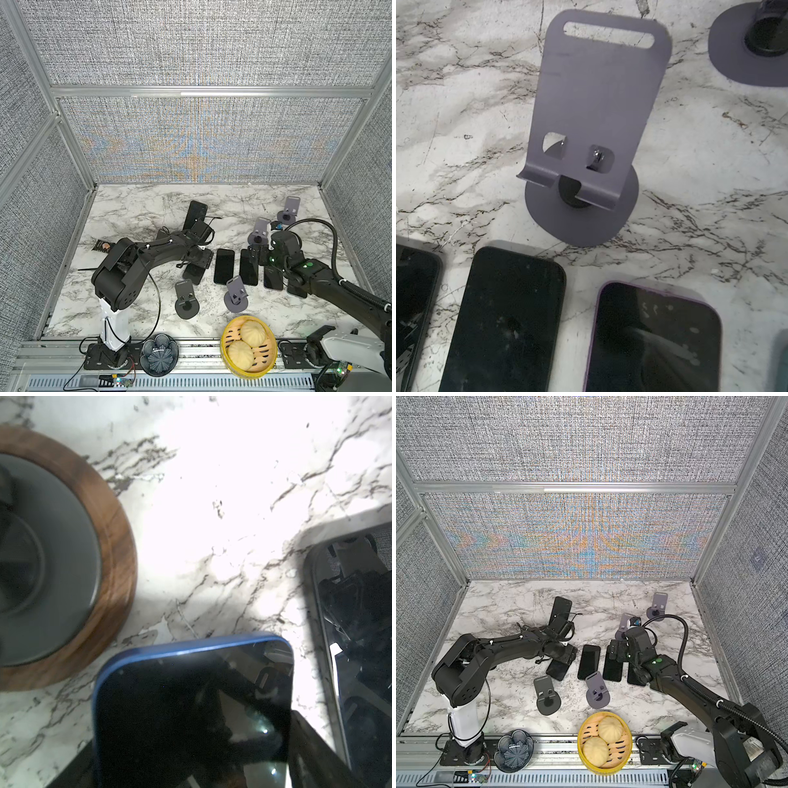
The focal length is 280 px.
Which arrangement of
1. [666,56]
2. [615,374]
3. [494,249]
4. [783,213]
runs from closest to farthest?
[666,56]
[615,374]
[494,249]
[783,213]

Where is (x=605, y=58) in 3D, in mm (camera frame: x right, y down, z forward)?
(5, -62, 143)

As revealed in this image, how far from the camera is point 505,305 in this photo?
0.608 ft

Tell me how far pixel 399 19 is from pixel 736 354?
17.41 inches

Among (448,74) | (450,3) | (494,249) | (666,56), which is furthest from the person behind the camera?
(450,3)

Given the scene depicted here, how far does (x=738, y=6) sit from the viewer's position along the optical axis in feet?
0.979

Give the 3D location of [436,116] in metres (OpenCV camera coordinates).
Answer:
(-0.153, -0.074, 0.246)

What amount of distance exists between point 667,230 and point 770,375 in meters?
0.093

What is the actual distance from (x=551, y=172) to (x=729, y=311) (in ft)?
0.460

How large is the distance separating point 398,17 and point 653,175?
34.2 cm

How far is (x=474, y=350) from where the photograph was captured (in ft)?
0.569

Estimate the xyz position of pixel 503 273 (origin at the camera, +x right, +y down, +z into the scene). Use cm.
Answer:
(-6.5, 5.4, 19.3)

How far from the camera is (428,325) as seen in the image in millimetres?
182

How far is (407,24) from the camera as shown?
0.290 meters

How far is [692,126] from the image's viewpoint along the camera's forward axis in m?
0.253

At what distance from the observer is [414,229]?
206mm

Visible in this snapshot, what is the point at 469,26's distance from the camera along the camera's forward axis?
28.9cm

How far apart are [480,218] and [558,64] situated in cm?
12.8

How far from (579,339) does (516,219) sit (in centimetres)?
9.4

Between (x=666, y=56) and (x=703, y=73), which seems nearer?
(x=666, y=56)

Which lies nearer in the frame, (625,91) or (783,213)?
(625,91)

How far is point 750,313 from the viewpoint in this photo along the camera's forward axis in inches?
8.11

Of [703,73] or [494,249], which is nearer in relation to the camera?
[494,249]
